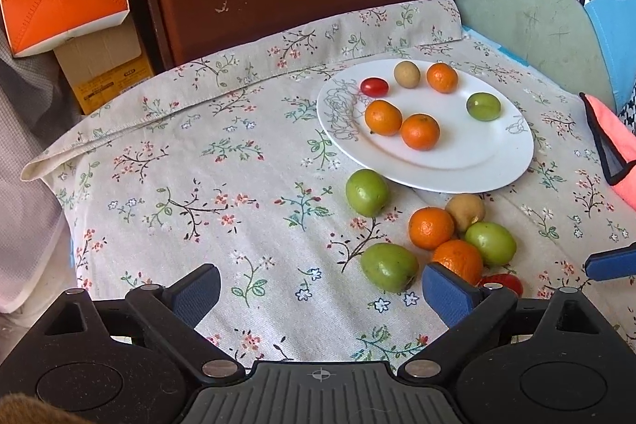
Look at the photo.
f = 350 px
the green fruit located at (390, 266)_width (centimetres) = 3.2
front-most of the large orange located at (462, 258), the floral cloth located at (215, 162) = large orange
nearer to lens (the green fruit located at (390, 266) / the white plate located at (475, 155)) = green fruit
